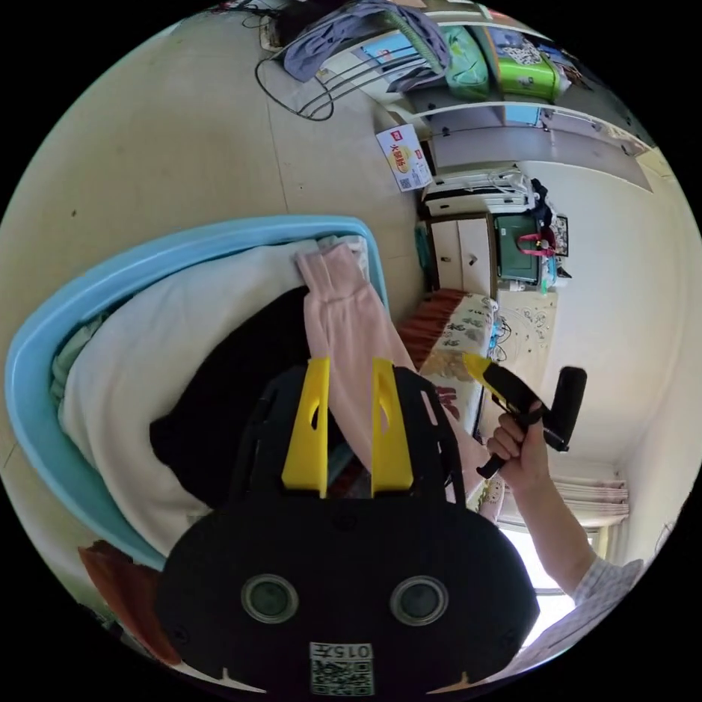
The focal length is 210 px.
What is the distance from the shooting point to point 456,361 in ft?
1.22

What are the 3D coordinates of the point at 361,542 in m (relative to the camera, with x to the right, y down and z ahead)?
(0.003, 0.048, 0.039)

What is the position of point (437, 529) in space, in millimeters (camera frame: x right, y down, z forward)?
(23, 48, 41)

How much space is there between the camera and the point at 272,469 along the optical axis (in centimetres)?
6.3

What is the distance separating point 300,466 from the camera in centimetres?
6.5

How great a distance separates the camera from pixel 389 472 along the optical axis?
0.207 feet

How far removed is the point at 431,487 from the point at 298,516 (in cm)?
4.2

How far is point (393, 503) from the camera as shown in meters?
0.05

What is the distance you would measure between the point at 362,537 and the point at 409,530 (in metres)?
0.01

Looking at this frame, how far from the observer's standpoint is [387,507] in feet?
0.16

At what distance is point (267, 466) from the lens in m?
0.06

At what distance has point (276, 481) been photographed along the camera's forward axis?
5.9cm

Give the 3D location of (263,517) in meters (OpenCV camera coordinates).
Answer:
(-0.024, 0.046, 0.044)

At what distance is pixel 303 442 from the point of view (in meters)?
0.07
